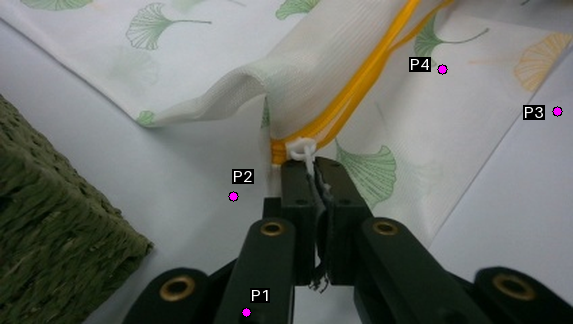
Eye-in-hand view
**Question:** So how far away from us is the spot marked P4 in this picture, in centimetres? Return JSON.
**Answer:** {"value_cm": 19.3}

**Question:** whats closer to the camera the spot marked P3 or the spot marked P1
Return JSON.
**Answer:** {"value": "spot marked P1"}

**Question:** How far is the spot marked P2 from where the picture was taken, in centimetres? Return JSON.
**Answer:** {"value_cm": 15.0}

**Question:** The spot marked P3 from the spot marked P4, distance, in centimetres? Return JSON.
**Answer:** {"value_cm": 6.8}

